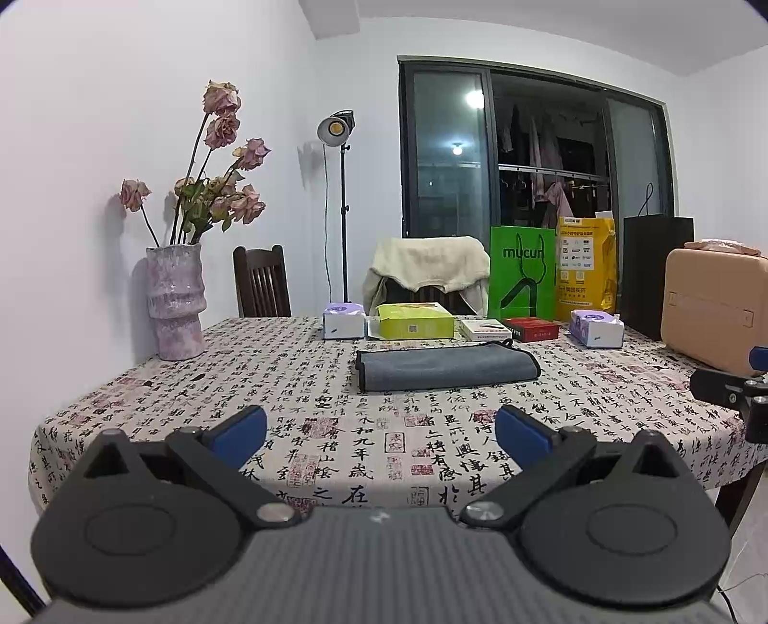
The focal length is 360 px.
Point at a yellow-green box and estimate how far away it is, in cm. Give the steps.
Pixel: (403, 321)
Edge pixels: (380, 321), (454, 320)
Size in pixels = sqrt((454 - 380)^2 + (321 - 320)^2) = 74 px
True size: about 16.1 cm
Distance from the camera = focal length * true size / size in pixels = 360 * 16.1 / 74 = 78.3 cm
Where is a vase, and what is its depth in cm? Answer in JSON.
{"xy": [174, 269], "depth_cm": 59.7}
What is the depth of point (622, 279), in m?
0.87
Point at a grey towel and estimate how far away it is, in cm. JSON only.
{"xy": [492, 363], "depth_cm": 52.3}
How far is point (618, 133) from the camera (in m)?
2.06
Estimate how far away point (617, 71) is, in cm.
188.5
